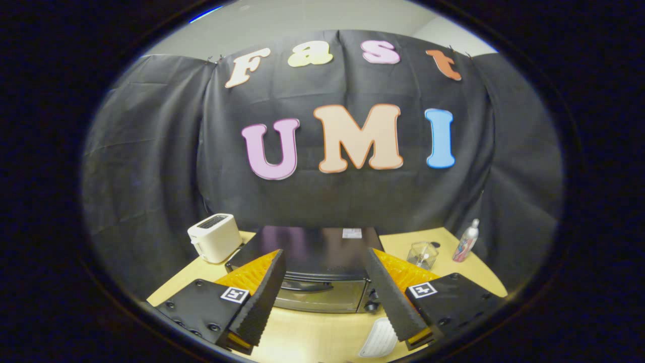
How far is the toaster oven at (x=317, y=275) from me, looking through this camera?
Maybe 248 mm.
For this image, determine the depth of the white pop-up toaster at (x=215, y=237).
Roughly 469 mm from the viewpoint.
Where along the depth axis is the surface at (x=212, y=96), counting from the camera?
632 mm from the camera.
